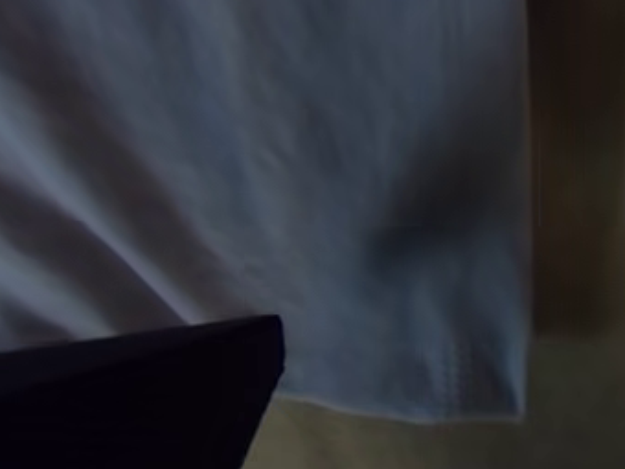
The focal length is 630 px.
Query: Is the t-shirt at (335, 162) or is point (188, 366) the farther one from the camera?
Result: t-shirt at (335, 162)
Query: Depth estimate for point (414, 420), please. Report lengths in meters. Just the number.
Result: 0.145
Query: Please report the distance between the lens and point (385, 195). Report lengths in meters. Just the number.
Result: 0.124
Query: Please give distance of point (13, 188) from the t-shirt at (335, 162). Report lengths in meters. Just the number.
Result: 0.077
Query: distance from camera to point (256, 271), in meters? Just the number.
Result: 0.136
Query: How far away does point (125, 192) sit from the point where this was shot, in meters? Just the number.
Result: 0.133
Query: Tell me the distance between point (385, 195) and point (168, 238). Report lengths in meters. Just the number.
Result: 0.048
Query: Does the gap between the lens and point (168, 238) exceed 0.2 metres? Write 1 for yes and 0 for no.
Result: 0
